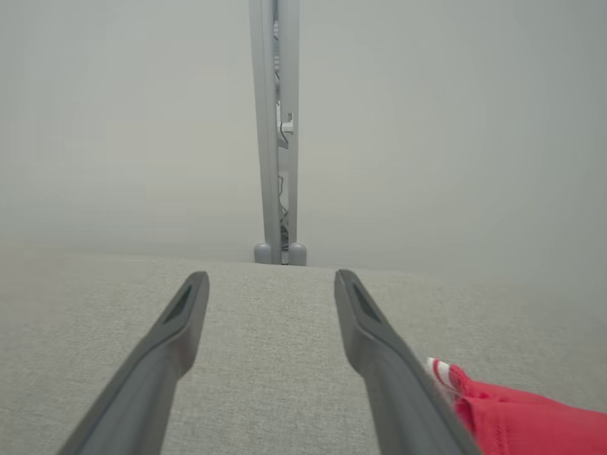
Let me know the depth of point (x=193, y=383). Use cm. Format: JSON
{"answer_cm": 22.9}
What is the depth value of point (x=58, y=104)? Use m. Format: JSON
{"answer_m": 0.553}
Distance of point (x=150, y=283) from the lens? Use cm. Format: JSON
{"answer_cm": 34.3}
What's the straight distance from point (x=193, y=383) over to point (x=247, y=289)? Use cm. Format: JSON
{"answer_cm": 12.7}
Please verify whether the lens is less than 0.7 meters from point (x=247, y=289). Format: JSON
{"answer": true}
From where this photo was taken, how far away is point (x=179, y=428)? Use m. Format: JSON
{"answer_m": 0.198}
